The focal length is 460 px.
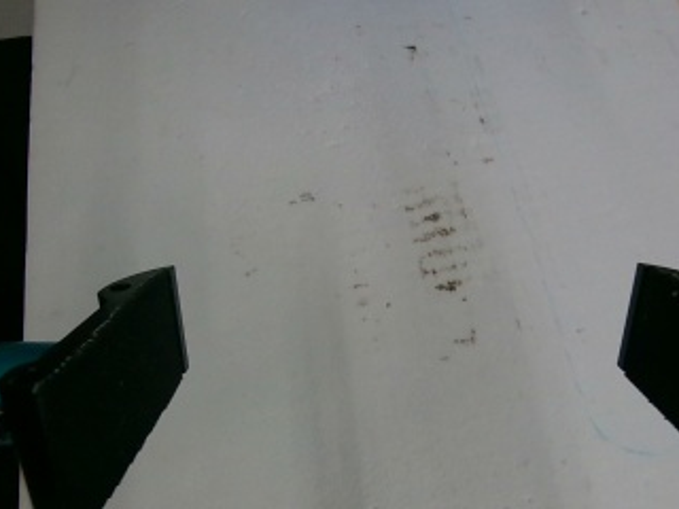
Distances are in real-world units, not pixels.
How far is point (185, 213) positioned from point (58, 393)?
23.0 centimetres

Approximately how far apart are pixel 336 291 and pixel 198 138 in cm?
13.3

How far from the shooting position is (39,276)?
0.261 metres

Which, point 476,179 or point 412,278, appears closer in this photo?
point 412,278

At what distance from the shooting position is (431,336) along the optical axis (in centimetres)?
26.9

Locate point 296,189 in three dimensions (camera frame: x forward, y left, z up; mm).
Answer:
(292, 27, 41)

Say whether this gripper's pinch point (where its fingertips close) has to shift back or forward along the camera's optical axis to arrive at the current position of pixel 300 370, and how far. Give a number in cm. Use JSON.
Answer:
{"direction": "forward", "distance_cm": 14.5}

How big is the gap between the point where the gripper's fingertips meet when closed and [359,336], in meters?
0.159

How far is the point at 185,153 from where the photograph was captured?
0.294 m

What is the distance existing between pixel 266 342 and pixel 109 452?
0.189 m

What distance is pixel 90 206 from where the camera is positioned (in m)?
0.277

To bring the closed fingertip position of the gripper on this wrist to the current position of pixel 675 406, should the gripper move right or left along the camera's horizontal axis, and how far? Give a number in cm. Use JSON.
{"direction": "right", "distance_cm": 4.8}

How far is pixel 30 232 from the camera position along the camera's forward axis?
269mm

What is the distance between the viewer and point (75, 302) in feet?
0.848

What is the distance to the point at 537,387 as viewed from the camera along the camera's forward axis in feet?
0.870

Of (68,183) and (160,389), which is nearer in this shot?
(160,389)

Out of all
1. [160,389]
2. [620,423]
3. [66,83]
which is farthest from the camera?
[66,83]

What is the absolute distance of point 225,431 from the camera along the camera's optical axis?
244mm

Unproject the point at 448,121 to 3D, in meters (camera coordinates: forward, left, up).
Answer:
(0.319, -0.076, 0.092)

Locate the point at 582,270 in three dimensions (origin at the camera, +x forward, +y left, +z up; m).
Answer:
(0.291, -0.156, -0.010)

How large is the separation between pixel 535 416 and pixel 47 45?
1.275 ft

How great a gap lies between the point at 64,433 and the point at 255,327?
201 millimetres

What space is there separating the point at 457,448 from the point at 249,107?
0.810 ft

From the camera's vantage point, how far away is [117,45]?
316mm

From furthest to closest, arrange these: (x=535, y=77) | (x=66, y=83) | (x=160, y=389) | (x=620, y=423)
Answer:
(x=535, y=77)
(x=66, y=83)
(x=620, y=423)
(x=160, y=389)

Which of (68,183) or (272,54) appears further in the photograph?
(272,54)

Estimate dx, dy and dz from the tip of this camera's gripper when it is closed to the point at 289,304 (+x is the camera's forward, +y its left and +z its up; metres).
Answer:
(0.156, 0.040, -0.022)
